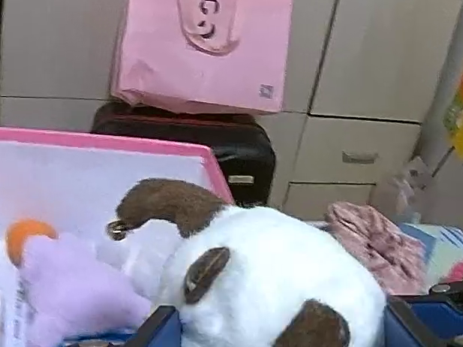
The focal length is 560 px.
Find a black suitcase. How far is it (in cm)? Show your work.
Location: (239, 142)
Opposite edges: (135, 106), (273, 175)
Apparent size = sqrt((273 - 135)^2 + (175 - 106)^2) = 154 px
Physical size ≈ 30.3 cm
Distance from the camera = focal length * physical size / apparent size = 560 * 30.3 / 154 = 110.2 cm
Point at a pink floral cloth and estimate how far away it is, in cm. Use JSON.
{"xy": [392, 257], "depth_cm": 53.1}
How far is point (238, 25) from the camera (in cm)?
104.2
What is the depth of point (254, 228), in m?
0.165
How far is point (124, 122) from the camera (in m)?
1.025
